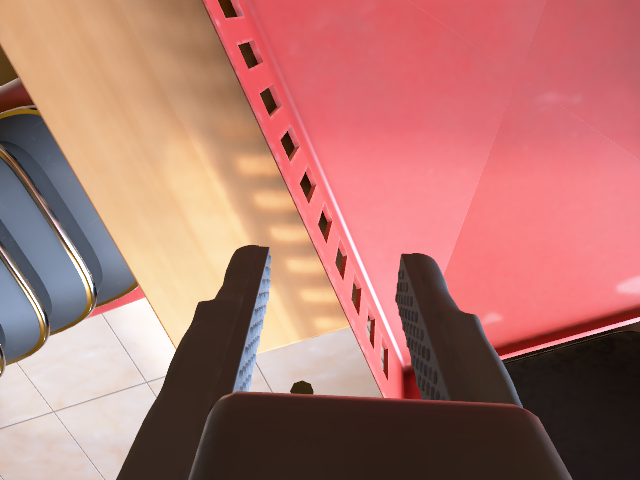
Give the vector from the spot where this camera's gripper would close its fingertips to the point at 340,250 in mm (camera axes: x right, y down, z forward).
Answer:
(8, -4, 147)

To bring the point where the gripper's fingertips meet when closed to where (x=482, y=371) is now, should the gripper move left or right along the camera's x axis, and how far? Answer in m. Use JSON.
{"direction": "right", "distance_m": 0.029}

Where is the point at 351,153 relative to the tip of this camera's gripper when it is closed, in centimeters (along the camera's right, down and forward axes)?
(1.4, -6.1, 13.7)

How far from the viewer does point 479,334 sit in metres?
0.121

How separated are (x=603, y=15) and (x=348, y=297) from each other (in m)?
0.196

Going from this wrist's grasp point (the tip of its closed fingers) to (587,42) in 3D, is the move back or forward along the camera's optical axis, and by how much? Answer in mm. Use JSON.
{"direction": "forward", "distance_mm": 104}

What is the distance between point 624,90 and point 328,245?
0.180 metres

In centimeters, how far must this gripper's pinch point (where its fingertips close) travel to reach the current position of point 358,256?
16.3

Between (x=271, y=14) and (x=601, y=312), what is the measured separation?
27.1cm

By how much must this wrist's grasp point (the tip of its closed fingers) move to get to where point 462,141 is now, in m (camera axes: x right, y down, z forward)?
(0.077, -0.067, 0.129)

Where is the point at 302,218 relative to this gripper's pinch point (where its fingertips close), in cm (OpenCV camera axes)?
(-1.3, -2.1, 9.0)

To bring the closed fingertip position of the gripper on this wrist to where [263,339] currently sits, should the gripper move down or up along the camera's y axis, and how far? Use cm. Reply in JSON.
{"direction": "down", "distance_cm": 5.9}

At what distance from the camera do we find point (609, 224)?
311 millimetres

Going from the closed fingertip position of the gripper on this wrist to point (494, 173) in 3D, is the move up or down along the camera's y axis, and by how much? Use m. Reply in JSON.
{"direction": "up", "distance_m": 0.049}

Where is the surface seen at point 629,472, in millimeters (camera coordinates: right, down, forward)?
(514, 386, 866)

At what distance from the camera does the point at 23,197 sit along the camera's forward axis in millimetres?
790

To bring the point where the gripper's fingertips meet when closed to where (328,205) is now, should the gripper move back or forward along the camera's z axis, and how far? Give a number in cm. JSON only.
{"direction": "forward", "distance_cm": 14.2}

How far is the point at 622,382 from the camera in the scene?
1.031 metres

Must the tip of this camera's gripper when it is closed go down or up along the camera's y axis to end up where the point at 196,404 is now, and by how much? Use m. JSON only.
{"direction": "down", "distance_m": 0.019}

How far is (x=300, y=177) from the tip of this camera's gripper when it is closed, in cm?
11.2
